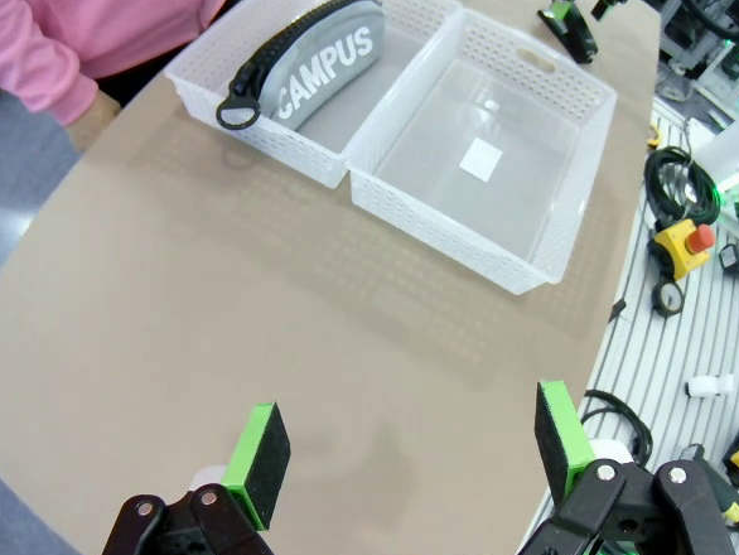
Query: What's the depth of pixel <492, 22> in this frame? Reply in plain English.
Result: Seen from the camera, pixel <492, 22> lies at a depth of 47.8 centimetres.
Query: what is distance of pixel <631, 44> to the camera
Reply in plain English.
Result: The camera is separated from pixel <631, 44> by 62.9 centimetres.
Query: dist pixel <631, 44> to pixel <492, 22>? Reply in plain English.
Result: The 3D distance between pixel <631, 44> and pixel <492, 22> comes to 35.4 centimetres.
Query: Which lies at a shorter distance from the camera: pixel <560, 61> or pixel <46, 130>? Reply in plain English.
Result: Of pixel <560, 61> and pixel <46, 130>, the camera is closer to pixel <560, 61>.
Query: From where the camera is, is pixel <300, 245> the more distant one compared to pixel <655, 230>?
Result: no
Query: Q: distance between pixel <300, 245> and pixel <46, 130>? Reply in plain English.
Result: Measured in 3D, the distance from pixel <300, 245> to pixel <46, 130> is 167.9 centimetres.
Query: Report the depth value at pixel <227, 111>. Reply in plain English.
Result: From the viewpoint of this photo, pixel <227, 111> is 38.8 centimetres away.
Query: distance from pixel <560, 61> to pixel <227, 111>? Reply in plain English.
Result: As the crow flies, pixel <560, 61> to pixel <227, 111> is 38.3 centimetres.
